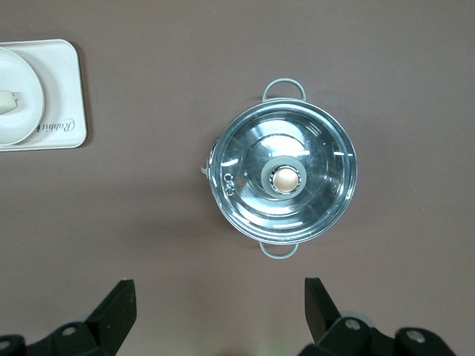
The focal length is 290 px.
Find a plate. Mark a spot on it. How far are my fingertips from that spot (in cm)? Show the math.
Where the fingertips would meet: at (220, 283), depth ≈ 16.4 cm
Plate: at (18, 79), depth ≈ 60.3 cm
Forward = object depth - fingertip depth = 60.3 - 16.4 = 43.9 cm
Right of the fingertips ≈ -45.6 cm
Down from the fingertips ≈ -27.1 cm
Straight-line distance = √(forward² + right² + down²) = √(43.9² + (-45.6)² + (-27.1)²) = 68.9 cm
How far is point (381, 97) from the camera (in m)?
0.574
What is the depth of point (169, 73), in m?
0.589
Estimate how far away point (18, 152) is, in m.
0.630
